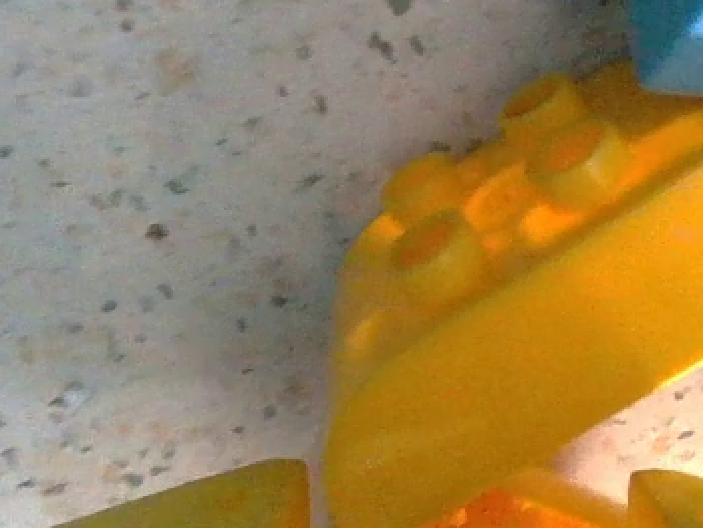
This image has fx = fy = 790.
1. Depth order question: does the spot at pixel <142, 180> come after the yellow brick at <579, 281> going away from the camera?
Yep.
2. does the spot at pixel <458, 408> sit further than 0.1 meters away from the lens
Nope.
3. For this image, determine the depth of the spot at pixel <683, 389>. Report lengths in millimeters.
About 112 millimeters.
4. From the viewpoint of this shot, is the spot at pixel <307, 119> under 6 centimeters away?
Nope.
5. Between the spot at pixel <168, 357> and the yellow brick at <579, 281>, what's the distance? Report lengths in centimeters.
About 6.2 centimeters.
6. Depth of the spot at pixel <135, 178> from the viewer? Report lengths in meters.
About 0.096 meters.
